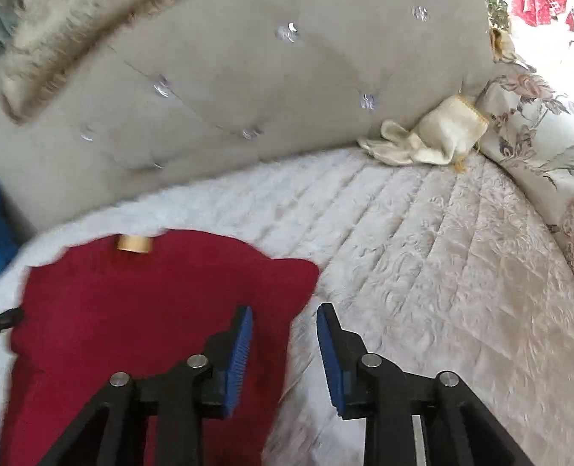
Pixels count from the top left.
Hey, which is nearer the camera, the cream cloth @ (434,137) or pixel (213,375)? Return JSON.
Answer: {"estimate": "pixel (213,375)"}
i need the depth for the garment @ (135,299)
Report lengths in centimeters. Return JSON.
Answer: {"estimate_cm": 18.6}
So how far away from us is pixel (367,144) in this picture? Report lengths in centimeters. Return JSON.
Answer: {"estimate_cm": 30.9}
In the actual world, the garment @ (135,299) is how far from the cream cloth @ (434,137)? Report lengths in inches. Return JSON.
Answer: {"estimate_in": 14.1}
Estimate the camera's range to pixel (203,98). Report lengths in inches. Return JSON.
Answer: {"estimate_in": 10.8}
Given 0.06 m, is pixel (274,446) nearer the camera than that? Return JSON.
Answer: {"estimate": false}
